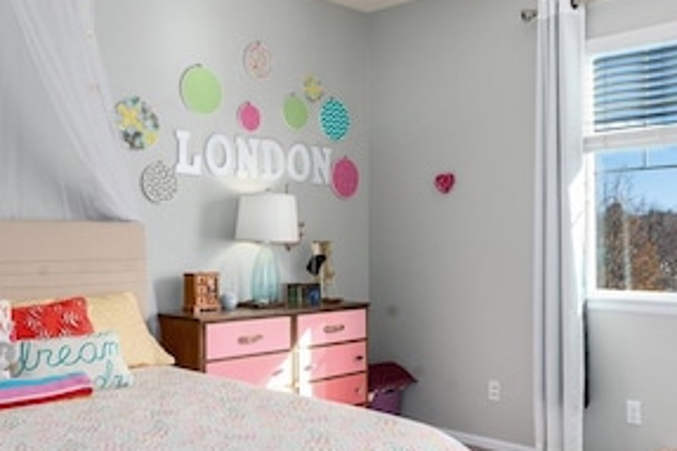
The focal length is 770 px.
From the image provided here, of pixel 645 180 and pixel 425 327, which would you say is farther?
pixel 425 327

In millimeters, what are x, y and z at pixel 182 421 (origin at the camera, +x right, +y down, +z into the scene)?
(-471, 592, 2306)

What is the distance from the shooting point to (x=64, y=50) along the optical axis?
332cm

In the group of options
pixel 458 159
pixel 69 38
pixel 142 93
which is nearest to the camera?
pixel 69 38

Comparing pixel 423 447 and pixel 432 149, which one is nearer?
pixel 423 447

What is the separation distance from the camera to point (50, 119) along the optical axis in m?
3.52

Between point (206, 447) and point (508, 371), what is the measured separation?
2.90 metres

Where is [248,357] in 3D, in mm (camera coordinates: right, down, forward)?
(-469, 691, 3999)

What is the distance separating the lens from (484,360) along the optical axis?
4.69 metres

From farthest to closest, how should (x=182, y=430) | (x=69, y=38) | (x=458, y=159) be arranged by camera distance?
1. (x=458, y=159)
2. (x=69, y=38)
3. (x=182, y=430)

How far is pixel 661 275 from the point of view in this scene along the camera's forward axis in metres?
4.07

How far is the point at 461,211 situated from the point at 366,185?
79 centimetres

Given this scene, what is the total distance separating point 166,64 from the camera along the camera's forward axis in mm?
4203

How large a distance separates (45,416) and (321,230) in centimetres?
283

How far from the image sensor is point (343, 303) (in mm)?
4613

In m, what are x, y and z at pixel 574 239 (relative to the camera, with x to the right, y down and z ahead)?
(1.26, 0.08, 4.16)

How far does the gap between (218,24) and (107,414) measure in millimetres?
2697

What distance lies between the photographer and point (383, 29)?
17.4ft

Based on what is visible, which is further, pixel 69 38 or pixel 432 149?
pixel 432 149

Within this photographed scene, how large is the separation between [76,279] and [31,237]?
289 mm

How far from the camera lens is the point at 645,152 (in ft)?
13.6

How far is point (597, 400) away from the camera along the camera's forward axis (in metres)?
4.18

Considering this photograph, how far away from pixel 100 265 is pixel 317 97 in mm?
1926
